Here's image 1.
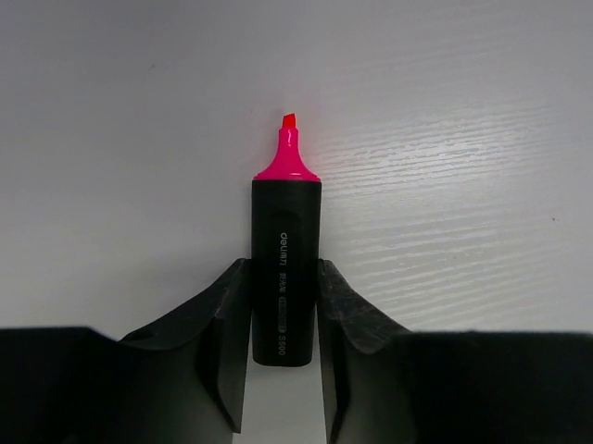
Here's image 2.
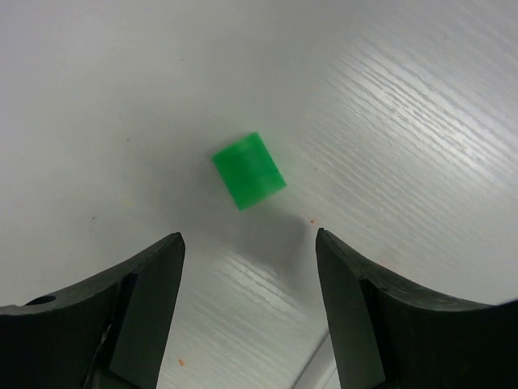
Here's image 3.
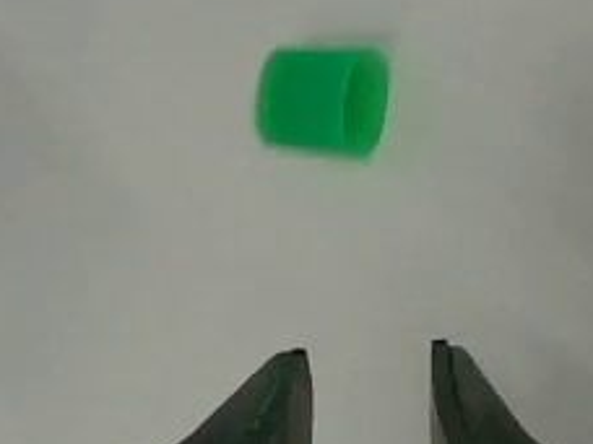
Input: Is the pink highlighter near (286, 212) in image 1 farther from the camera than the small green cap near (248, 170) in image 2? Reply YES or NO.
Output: NO
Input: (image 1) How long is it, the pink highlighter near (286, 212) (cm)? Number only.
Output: 9.8
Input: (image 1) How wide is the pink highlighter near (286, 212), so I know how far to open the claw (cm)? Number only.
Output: 2.7
